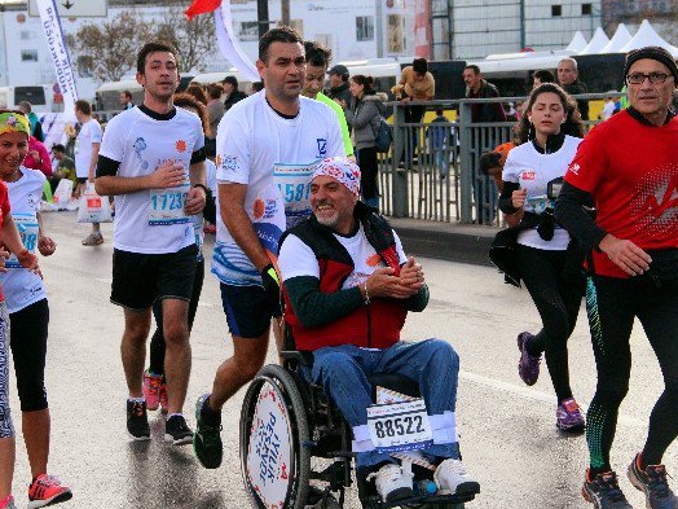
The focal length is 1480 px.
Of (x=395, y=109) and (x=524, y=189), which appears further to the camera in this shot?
(x=395, y=109)

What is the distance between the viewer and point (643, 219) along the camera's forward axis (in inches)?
235

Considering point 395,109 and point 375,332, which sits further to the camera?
point 395,109

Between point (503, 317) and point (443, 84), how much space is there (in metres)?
29.3

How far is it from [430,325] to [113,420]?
3716mm

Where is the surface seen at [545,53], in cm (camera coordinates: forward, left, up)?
(4679, -649, 631)

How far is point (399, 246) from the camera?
6038mm

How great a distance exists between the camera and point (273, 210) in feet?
22.0

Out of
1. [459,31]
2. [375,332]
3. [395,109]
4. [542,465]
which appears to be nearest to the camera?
[375,332]

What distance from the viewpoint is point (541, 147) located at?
315 inches

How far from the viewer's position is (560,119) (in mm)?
7912

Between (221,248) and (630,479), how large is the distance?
208 centimetres

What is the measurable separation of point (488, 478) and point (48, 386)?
3.63m

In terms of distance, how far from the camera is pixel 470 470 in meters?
6.96

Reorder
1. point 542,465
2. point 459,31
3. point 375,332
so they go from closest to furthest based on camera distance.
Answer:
point 375,332 → point 542,465 → point 459,31

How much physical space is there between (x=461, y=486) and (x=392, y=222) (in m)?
13.2

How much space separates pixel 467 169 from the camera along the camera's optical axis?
16992 mm

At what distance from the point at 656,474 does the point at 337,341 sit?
1.41 metres

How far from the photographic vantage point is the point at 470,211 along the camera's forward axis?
56.9ft

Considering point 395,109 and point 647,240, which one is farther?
point 395,109

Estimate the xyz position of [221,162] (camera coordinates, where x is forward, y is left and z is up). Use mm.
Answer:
(6667, 527, 414)

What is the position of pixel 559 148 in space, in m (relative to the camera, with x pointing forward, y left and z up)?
(7.94, -1.18, 0.57)

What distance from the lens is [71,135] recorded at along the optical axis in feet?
97.6
